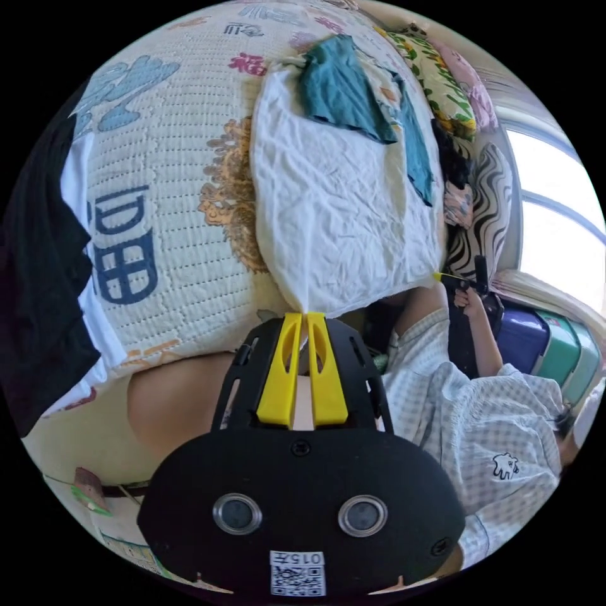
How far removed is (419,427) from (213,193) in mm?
413

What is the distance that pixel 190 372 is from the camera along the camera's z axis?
11.9 cm

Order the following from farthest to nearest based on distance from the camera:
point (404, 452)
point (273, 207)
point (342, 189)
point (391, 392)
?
point (391, 392) → point (342, 189) → point (273, 207) → point (404, 452)

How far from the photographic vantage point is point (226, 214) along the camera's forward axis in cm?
11.8

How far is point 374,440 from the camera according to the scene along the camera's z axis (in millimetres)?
46

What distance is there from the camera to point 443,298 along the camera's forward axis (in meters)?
0.504

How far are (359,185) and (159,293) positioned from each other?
0.852ft

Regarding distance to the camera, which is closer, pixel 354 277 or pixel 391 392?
pixel 354 277

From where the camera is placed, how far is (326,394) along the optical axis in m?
0.069

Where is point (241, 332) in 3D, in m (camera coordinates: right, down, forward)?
(-0.058, 0.021, 0.153)

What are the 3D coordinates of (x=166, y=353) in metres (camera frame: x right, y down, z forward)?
(-0.106, 0.033, 0.108)

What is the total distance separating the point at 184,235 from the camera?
0.101m

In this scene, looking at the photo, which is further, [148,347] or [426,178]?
[426,178]

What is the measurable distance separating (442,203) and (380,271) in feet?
2.137

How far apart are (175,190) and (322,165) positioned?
152 millimetres

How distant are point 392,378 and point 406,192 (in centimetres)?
38.6

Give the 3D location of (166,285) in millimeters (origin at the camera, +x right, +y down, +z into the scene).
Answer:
(-95, -17, 98)

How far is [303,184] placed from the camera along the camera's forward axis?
0.146 m

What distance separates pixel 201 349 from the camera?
13.0cm

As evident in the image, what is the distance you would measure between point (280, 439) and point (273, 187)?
0.549 ft

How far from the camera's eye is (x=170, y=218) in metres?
0.092

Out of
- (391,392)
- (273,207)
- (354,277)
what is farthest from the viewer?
(391,392)
